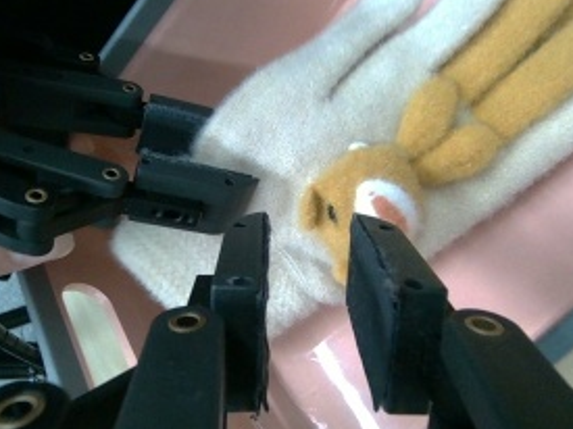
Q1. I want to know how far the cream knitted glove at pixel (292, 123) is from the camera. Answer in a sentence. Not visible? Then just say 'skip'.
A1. The estimated depth of the cream knitted glove at pixel (292, 123) from the camera is 167 mm.

